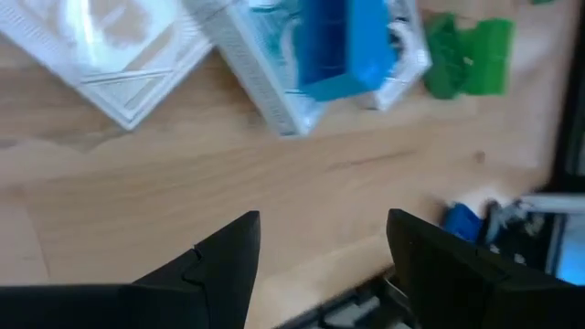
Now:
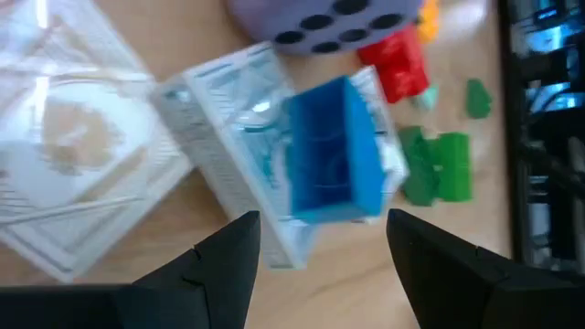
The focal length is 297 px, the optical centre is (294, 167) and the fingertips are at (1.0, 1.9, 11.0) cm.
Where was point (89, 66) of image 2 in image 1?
out of view
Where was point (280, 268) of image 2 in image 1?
[289, 135]
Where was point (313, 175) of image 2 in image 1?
[318, 54]
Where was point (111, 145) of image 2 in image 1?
[144, 25]
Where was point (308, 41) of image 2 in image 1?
out of view
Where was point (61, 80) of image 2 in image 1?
out of view
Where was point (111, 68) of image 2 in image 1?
out of view
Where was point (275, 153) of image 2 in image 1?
[282, 33]
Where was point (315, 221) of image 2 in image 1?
[321, 96]
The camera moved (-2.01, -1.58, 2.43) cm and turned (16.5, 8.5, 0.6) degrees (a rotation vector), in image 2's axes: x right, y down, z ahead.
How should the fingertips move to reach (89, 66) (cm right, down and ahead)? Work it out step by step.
Match in image 1: out of view, so can't triangulate
Depth by eye ≈ 10.3 cm
Right of the camera = (x - centre x) · depth / focal length = (89 - 294) · 10.3 / 297 = -7.1 cm
Down from the camera = (y - centre y) · depth / focal length = (66 - 167) · 10.3 / 297 = -3.5 cm
Offset = (right, down, depth) - fingertips = (-7.1, -3.5, 10.3) - (1.0, 1.9, 11.0) = (-8.1, -5.4, -0.7) cm
Between the fingers? no
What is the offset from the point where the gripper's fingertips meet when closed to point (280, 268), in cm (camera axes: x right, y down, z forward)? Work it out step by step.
Match in image 1: (289, 135)
Lens distortion: small
Without the rotation = (289, 135) rotated by (-16.5, -8.5, -0.6) degrees = (244, 222)
Parallax in y = 222 - 268 = -46 px
Pixels from centre = 222 - 167 = 55 px
Depth = (focal length · move down - pixels from centre · move ahead) / parallax = (297 · (-1.58) - 55 · 2.43) / (-46) = (-469.26 - 133.65) / (-46) = -602.91 / (-46) = 13.1 cm
Right of the camera = (x - centre x) · depth / focal length = (280 - 294) · 13.1 / 297 = -0.6 cm
Down from the camera = (y - centre y) · depth / focal length = (268 - 167) · 13.1 / 297 = 4.5 cm
Offset = (right, down, depth) - fingertips = (-0.6, 4.5, 13.1) - (1.0, 1.9, 11.0) = (-1.6, 2.6, 2.1) cm
Between the fingers? no
